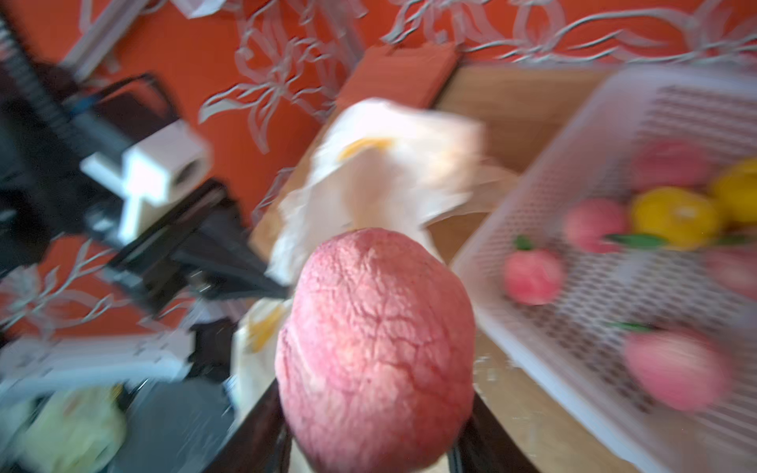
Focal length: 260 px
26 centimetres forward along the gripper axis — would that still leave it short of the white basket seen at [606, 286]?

no

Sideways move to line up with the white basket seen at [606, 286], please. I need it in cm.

right: 28.8 centimetres

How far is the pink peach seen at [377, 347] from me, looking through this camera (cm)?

6.3 centimetres

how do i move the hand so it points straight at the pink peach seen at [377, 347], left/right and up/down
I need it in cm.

right: 0.1 centimetres, up: 3.7 centimetres

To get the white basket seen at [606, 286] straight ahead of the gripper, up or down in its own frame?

down

